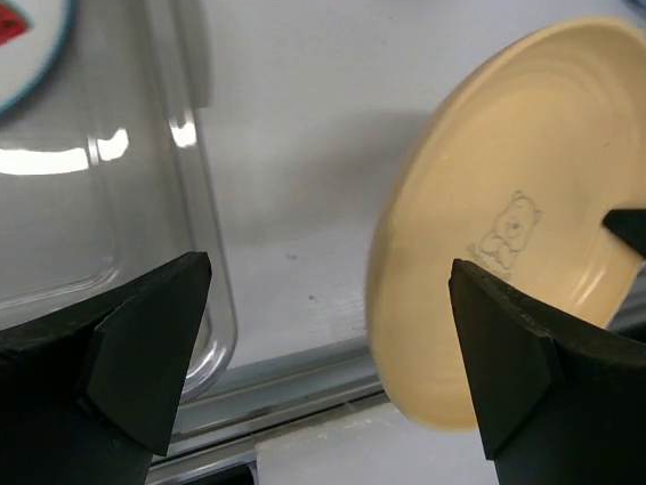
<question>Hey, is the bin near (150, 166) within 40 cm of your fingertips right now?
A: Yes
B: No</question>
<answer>A</answer>
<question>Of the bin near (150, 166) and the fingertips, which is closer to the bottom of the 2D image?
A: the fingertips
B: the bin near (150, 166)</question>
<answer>A</answer>
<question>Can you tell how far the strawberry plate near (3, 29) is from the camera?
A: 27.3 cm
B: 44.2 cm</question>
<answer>A</answer>
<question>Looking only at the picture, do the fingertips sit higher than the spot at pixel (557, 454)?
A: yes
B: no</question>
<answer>A</answer>
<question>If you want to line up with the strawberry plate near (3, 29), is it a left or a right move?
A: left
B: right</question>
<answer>A</answer>
